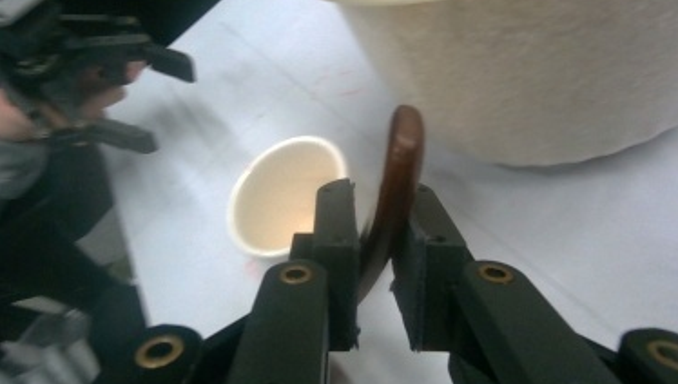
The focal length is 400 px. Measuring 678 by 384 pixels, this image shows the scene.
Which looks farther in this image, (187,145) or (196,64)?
(196,64)

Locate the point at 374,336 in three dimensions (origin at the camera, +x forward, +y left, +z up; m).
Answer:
(0.200, -0.018, -0.073)

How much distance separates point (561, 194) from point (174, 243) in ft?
0.871

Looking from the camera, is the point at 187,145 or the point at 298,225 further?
the point at 187,145

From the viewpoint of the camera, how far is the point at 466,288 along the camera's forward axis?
0.224 ft

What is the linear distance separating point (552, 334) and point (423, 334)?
0.029m

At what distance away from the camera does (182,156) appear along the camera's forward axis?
360 millimetres

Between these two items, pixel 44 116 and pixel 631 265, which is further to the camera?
pixel 44 116

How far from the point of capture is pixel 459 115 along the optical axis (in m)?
0.165

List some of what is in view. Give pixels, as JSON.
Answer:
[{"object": "handle", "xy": [397, 182]}]

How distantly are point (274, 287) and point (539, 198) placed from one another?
17.0 centimetres

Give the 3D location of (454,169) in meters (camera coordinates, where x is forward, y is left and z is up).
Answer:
(0.226, -0.066, 0.013)

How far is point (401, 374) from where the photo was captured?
7.30 inches

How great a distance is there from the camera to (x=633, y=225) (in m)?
0.172

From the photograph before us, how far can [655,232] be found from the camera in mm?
167

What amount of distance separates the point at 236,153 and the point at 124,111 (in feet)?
0.716

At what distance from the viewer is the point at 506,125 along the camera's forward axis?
160 mm

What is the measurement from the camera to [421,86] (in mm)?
162
